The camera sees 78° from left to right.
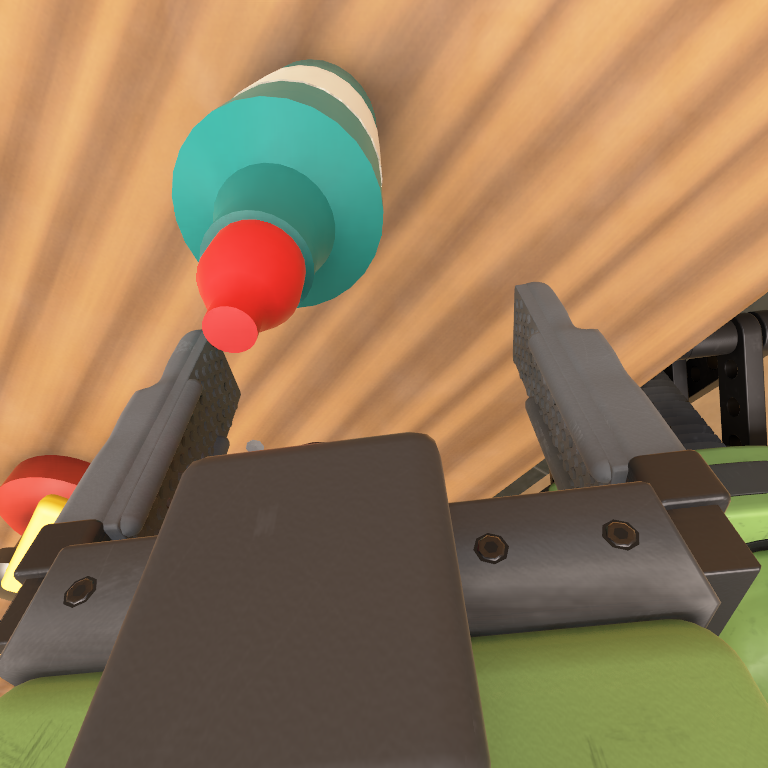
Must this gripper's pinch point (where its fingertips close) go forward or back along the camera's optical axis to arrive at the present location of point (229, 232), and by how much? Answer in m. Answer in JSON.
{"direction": "back", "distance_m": 0.059}

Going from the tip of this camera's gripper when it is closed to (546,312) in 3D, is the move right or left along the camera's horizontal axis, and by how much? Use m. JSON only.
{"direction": "right", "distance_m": 0.050}

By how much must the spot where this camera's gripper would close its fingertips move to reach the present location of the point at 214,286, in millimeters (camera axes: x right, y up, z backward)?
(-27, 5, 66)

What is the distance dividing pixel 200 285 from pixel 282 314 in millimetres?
17

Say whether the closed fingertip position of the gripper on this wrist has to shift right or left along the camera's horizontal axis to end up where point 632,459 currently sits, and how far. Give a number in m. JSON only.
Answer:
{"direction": "right", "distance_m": 0.050}

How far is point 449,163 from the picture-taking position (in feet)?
0.811

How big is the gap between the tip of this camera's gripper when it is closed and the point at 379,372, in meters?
0.171

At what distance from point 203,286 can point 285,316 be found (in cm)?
1.7

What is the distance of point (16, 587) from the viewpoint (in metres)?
0.322

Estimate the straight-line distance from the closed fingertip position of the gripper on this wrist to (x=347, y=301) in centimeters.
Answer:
14.3

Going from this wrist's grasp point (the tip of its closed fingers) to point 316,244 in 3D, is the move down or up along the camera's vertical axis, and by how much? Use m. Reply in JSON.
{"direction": "up", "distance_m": 0.021}

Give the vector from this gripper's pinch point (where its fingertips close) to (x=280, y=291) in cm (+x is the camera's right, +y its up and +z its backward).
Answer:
(-1.6, 0.5, 6.1)

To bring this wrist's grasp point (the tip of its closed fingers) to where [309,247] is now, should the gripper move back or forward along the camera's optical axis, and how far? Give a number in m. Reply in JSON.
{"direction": "back", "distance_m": 0.049}

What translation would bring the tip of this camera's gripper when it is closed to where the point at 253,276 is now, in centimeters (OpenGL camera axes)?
(-2.0, 0.7, 6.5)

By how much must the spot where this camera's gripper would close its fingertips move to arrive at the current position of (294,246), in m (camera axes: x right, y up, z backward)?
(-0.014, 0.017, 0.052)

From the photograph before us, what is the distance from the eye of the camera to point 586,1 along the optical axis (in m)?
0.208

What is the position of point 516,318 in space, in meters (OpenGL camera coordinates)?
(0.041, 0.020, -0.146)

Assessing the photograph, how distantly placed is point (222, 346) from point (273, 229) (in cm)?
3.0

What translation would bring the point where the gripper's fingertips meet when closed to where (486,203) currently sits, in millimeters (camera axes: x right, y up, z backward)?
(61, 85, -103)

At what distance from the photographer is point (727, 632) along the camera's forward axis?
0.424 meters
